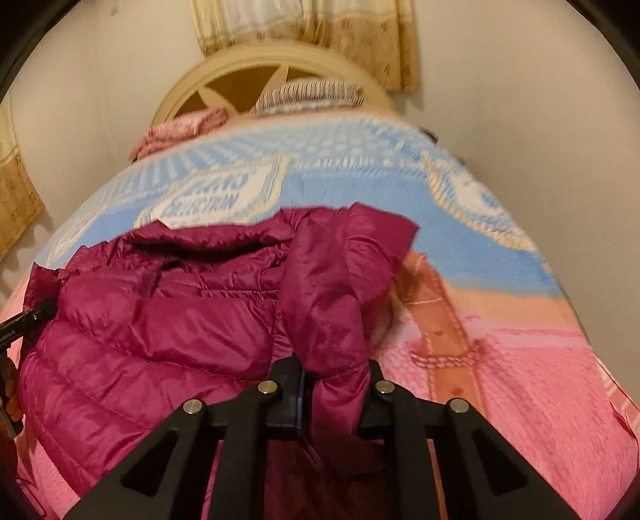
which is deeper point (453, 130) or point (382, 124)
point (453, 130)

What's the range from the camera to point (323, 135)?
62.5 cm

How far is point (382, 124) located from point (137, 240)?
75.9 cm

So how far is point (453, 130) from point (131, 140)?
249.1 cm

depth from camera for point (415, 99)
121.1 cm

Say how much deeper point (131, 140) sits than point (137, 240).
112.0 cm

